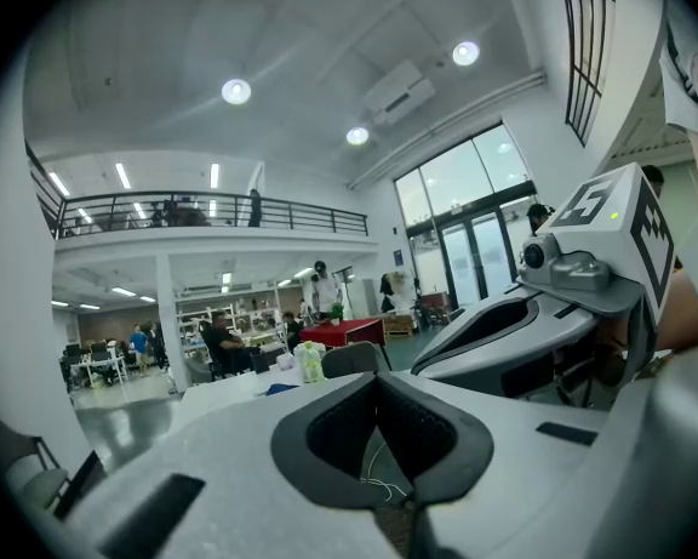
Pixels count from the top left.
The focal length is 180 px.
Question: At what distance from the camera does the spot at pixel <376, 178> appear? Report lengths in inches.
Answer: Around 204.6 in

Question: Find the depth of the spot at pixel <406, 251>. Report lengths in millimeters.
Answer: Around 4816 mm

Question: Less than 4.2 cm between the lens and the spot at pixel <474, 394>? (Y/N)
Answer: N

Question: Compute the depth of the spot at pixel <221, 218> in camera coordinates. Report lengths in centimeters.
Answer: Around 334.5 cm

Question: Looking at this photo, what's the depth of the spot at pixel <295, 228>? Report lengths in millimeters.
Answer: Around 4289 mm

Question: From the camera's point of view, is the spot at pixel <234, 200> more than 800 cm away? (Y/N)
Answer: N

